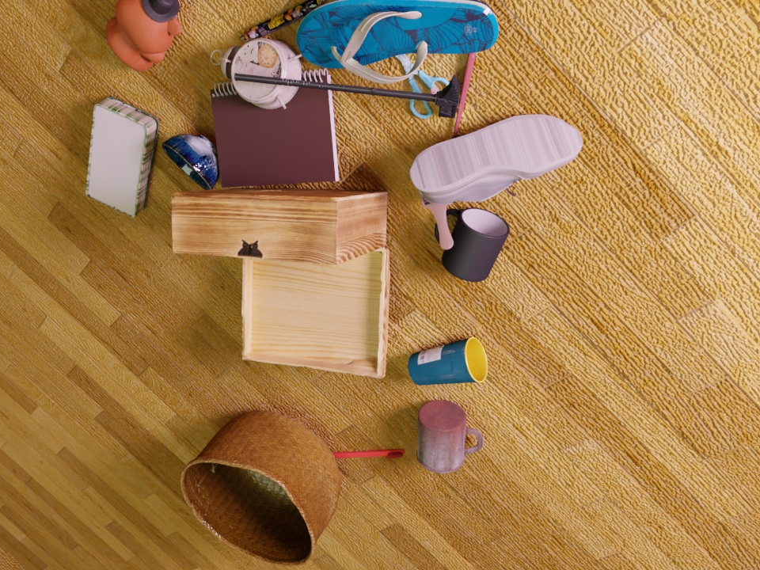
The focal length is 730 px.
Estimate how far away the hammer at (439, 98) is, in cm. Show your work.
Opposite edges: (234, 80), (458, 83)
Actual size parallel to the image plane ≈ 32.0 cm
Apparent size = √((458 − 234)² + (83 − 80)²) = 224 px
Distance = focal length × actual size / apparent size = 730 × 32.0 / 224 = 104.3 cm
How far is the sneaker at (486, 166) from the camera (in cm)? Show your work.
Opposite edges: (415, 187), (577, 130)
Actual size parallel to the image plane ≈ 24.8 cm
Apparent size = √((577 − 415)² + (187 − 130)²) = 172 px
Distance = focal length × actual size / apparent size = 730 × 24.8 / 172 = 105.3 cm
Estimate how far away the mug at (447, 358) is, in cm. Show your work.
Opposite edges: (408, 365), (487, 360)
Actual size parallel to the image plane ≈ 13.9 cm
Apparent size = √((487 − 408)² + (365 − 360)²) = 79 px
Distance = focal length × actual size / apparent size = 730 × 13.9 / 79 = 128.4 cm
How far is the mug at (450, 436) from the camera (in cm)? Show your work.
Opposite edges: (446, 400), (446, 473)
Actual size parallel to the image plane ≈ 13.5 cm
Apparent size = 473 − 400 = 73 px
Distance = focal length × actual size / apparent size = 730 × 13.5 / 73 = 135.0 cm
